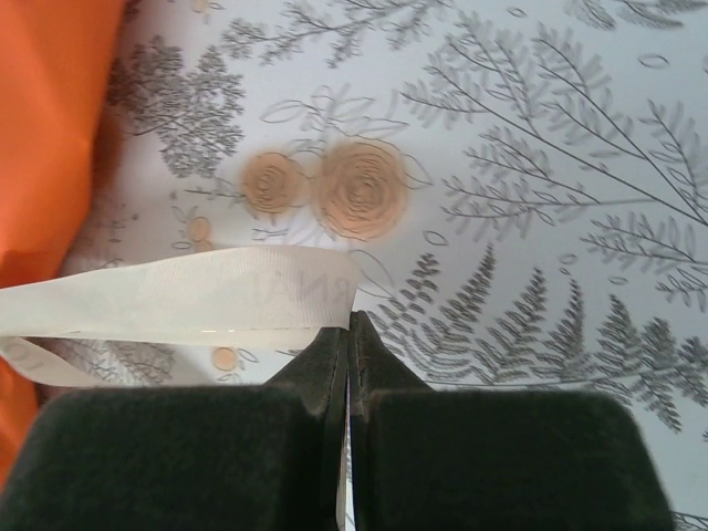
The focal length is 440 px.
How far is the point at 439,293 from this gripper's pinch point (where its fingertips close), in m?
0.038

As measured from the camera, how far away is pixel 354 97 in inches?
6.81

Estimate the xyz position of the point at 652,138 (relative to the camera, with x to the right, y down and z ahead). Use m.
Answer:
(0.096, -0.040, 0.140)

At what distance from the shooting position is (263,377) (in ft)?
0.633

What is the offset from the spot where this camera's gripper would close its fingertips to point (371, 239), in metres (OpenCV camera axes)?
(0.008, -0.029, 0.024)

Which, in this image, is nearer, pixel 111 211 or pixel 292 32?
pixel 292 32

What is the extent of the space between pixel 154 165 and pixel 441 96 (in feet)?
0.453

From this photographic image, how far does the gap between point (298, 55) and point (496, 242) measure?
0.111 metres

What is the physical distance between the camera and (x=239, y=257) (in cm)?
13.1

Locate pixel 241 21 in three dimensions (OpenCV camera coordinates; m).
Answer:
(-0.050, -0.106, 0.189)

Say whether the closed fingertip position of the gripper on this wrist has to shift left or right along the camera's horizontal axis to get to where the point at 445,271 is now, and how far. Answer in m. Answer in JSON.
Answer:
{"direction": "right", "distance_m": 0.035}

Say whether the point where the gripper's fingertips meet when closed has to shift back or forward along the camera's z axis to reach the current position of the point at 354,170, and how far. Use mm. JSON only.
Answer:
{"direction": "forward", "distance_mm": 25}

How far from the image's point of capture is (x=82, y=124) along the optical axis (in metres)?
0.176

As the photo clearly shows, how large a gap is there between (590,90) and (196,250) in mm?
172

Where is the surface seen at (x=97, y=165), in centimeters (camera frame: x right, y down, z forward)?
(-13.2, -5.0, 22.1)

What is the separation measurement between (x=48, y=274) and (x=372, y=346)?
18.8 cm

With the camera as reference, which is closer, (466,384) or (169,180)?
(466,384)

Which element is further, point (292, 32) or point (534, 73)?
point (292, 32)

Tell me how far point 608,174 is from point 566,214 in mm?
18

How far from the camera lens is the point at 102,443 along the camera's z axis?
3.2cm

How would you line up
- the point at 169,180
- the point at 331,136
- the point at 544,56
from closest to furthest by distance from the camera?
the point at 544,56 < the point at 331,136 < the point at 169,180

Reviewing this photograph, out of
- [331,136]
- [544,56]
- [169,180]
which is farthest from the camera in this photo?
[169,180]

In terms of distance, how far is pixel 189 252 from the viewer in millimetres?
204

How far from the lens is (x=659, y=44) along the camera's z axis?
0.138m

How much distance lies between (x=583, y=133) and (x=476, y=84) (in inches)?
1.61

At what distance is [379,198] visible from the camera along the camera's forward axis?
17.1 centimetres

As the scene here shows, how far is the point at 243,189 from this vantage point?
0.192 metres
